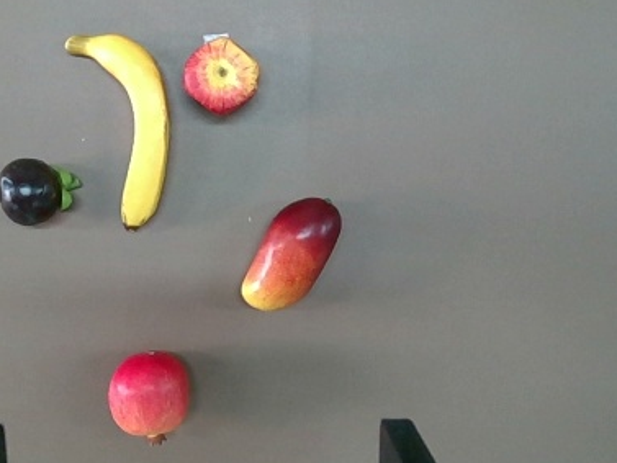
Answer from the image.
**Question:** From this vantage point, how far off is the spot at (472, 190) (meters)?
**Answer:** roughly 0.653 meters

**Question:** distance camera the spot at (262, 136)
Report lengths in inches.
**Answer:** roughly 24.4 inches

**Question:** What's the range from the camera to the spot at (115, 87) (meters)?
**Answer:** roughly 0.593 meters

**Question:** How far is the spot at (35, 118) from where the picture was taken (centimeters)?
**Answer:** roughly 58.7 centimeters

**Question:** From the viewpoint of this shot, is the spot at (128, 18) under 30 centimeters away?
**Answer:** no

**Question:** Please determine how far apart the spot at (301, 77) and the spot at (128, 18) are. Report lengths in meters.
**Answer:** roughly 0.177 meters

